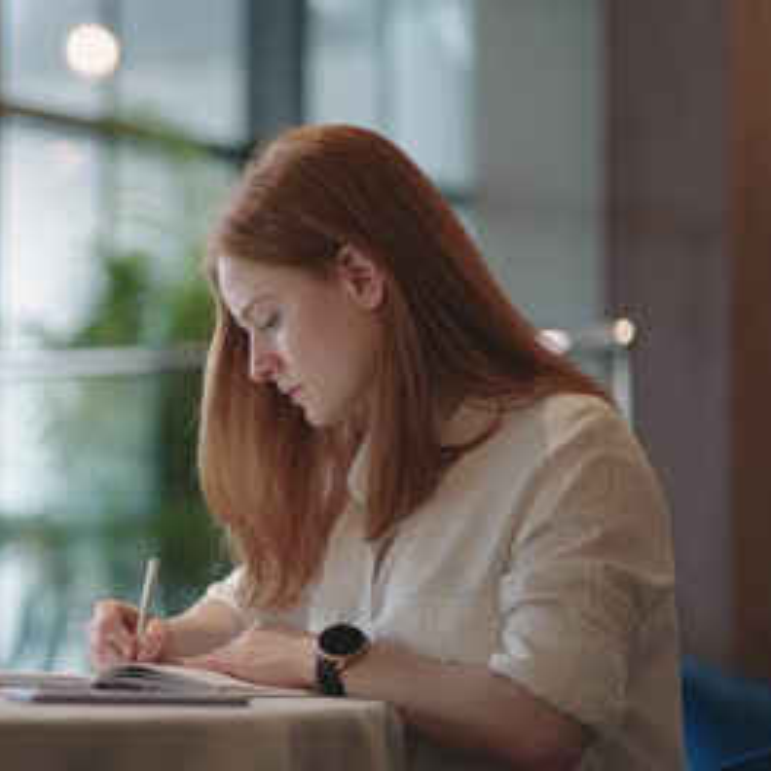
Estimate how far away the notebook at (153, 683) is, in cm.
176.7
